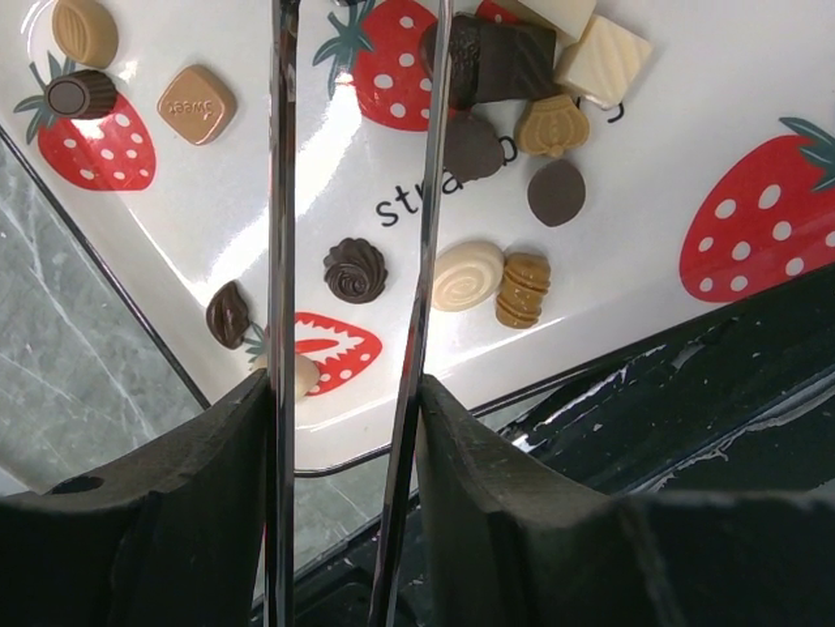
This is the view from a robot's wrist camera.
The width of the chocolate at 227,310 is 2.0 cm.
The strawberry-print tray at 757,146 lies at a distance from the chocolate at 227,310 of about 23.4 cm.
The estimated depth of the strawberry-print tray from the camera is 22.0 cm.
